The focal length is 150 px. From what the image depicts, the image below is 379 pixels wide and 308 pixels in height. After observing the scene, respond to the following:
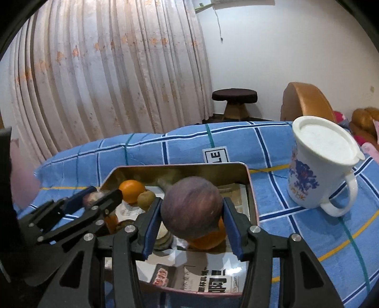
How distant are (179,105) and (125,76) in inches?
32.38

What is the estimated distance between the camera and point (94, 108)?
3.033 feet

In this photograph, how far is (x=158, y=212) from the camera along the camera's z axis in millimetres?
102

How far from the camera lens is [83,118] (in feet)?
2.77

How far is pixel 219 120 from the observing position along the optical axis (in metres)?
2.25

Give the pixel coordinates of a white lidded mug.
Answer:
(319, 166)

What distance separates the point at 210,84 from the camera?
211.5cm

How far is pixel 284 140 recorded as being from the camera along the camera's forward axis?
0.21 metres

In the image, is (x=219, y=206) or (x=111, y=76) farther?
(x=111, y=76)

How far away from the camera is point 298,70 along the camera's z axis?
1.31m

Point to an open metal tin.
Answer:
(249, 185)

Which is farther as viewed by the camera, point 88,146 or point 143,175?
point 88,146

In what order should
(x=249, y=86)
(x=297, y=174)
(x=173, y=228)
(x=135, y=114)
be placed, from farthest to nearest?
(x=249, y=86) > (x=135, y=114) > (x=297, y=174) > (x=173, y=228)

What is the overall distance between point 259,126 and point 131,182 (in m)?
0.22

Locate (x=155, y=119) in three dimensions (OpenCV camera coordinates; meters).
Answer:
(-0.369, -0.450, 1.414)

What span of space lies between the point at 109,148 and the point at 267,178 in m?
0.29

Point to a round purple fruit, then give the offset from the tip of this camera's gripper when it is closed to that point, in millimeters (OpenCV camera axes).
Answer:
(191, 207), offset (-1, -7, -34)

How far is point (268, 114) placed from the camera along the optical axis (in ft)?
6.61

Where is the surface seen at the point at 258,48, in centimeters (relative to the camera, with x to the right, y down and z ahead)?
(98.1, -166.0, 143.2)

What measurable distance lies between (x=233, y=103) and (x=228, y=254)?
6.139 ft
